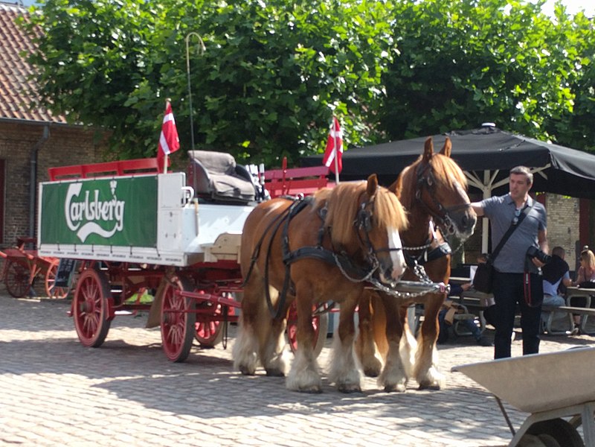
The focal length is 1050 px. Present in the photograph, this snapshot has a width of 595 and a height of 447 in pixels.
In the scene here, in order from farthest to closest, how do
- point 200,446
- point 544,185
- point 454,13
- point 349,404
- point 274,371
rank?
point 454,13 > point 544,185 > point 274,371 > point 349,404 > point 200,446

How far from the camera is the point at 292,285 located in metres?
8.88

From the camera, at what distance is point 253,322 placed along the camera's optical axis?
31.3 feet

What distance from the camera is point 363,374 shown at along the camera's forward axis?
8.53m

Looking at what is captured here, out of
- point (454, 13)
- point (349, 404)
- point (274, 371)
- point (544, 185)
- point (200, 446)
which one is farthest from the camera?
point (454, 13)

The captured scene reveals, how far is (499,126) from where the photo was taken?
18.3 metres

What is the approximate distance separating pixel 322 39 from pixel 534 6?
210 inches

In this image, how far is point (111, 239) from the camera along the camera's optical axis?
11.0 meters

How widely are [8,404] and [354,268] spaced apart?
110 inches

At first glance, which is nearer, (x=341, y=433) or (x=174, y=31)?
(x=341, y=433)

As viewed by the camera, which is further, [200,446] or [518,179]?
[518,179]

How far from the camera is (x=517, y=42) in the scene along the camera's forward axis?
18438 millimetres

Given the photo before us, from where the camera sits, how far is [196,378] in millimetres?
9055

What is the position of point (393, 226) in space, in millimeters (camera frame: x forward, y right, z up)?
(7879, 726, -20)

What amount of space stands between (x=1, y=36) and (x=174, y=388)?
59.6ft

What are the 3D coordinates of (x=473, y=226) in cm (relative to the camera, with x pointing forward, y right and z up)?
(817, 137, -2)

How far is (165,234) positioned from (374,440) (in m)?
4.21

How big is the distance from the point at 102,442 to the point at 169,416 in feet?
2.83

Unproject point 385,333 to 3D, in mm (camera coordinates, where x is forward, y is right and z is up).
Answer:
(9164, 772, -961)

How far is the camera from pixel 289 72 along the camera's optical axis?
15320 millimetres

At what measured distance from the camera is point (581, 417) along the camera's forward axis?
17.3ft

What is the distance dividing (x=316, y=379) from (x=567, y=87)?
13.8 meters

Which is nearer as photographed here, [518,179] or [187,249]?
[518,179]
